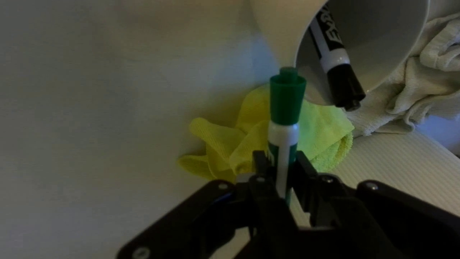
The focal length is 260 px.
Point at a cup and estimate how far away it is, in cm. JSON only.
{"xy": [377, 39], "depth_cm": 17.6}
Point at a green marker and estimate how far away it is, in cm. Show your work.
Location: (286, 103)
Edge pixels: (268, 131), (298, 135)
Size in pixels = √((298 − 268)² + (135 − 131)²) = 30 px
Actual size ≈ 1.6 cm
Distance from the camera = focal length × actual size / size in pixels = 260 × 1.6 / 30 = 13.9 cm
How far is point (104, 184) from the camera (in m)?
0.32
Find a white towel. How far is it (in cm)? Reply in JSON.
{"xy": [405, 93], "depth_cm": 32.1}
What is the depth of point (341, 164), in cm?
37.9
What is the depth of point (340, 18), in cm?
20.3
